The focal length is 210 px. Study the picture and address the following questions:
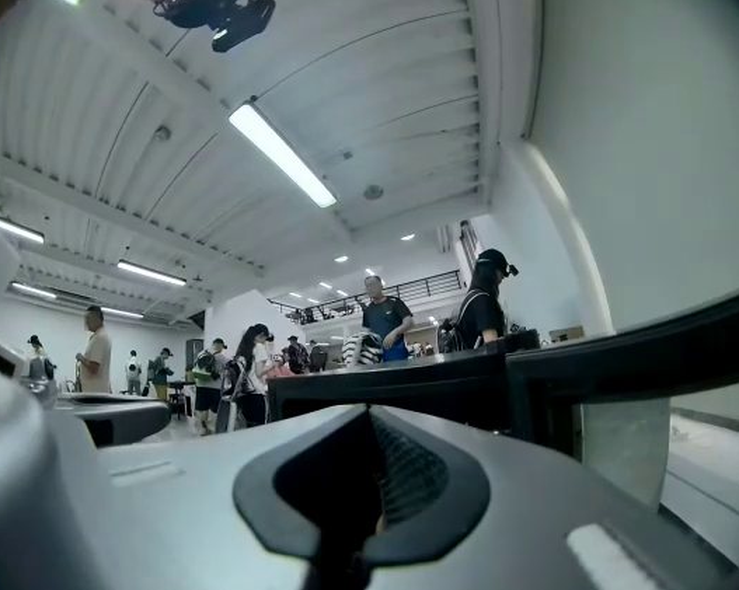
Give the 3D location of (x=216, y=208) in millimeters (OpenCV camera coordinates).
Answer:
(-1751, -1014, 2029)

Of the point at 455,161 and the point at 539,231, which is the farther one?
the point at 455,161

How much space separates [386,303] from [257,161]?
6.028 ft

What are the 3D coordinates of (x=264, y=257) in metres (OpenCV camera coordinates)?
(-1.737, -0.636, 3.261)

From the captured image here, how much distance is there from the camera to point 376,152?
1779mm

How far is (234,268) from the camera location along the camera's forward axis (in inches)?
121.87

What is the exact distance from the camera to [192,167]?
1.45 m

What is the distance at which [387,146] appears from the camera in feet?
5.69

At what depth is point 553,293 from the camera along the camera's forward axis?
1.33 m

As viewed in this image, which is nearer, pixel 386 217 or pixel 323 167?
pixel 323 167

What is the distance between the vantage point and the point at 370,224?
2.92m

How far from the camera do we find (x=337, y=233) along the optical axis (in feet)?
8.89

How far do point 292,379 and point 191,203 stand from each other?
2.69 metres

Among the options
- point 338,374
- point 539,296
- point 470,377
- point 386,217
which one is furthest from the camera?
point 386,217

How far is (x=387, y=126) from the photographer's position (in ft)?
5.04

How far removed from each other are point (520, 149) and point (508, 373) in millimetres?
2057

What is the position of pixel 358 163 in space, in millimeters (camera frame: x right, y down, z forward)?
(-109, -1290, 1882)

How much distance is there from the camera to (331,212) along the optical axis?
8.086ft

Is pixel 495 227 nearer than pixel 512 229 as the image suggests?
No

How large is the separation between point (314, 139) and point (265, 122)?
0.59m

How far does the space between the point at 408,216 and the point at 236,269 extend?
2834 millimetres

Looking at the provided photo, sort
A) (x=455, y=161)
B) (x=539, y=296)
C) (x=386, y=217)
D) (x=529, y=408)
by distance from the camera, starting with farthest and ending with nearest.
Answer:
(x=386, y=217), (x=455, y=161), (x=539, y=296), (x=529, y=408)

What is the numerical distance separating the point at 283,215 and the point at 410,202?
1588 millimetres
